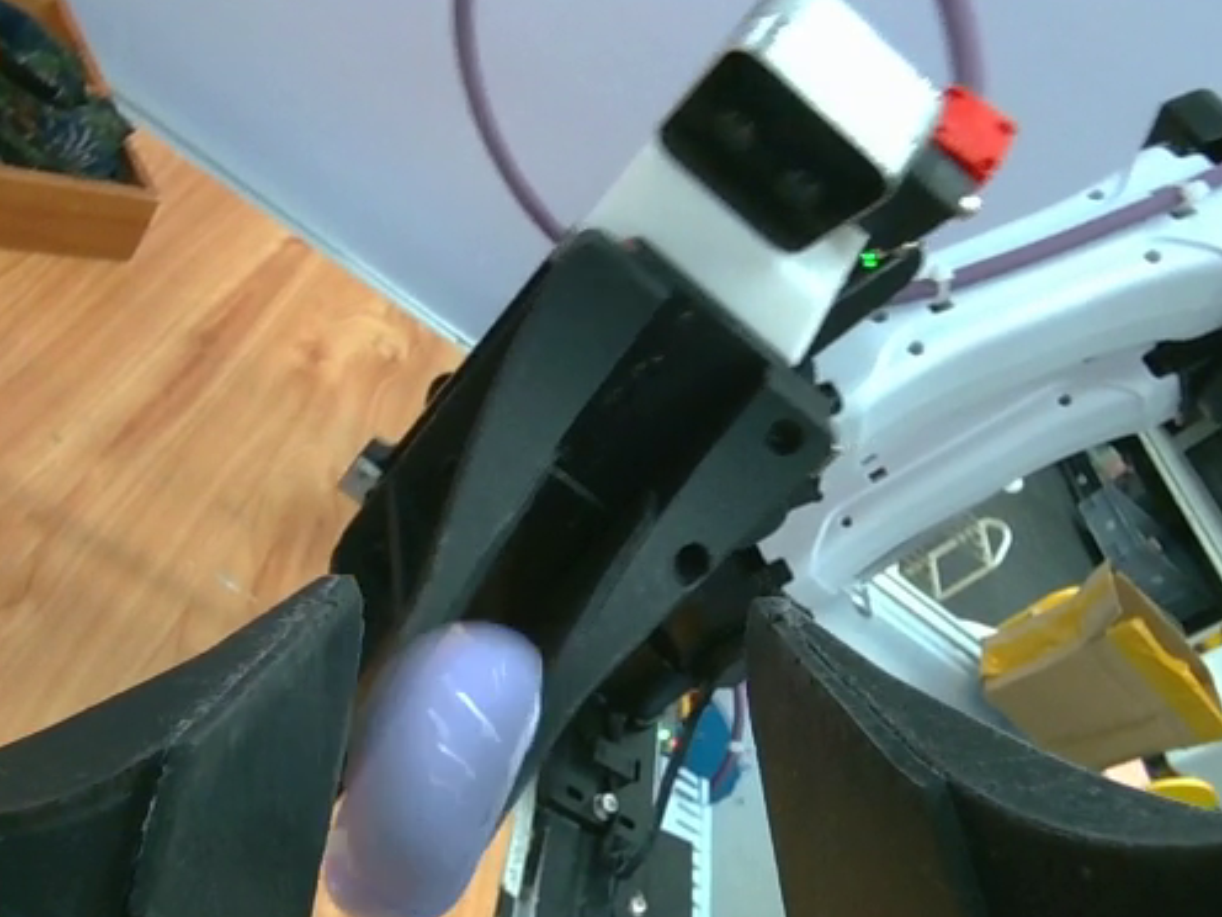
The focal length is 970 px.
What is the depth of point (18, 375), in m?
0.46
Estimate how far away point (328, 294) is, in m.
0.65
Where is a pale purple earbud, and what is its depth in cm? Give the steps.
Location: (444, 740)
Opposite edges: (356, 746), (505, 804)
Apparent size = √((505 - 356)² + (804 - 746)²) = 160 px
Actual size ≈ 2.6 cm
Distance = focal length · actual size / apparent size = 970 · 2.6 / 160 = 15.8 cm
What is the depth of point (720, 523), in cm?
20.1
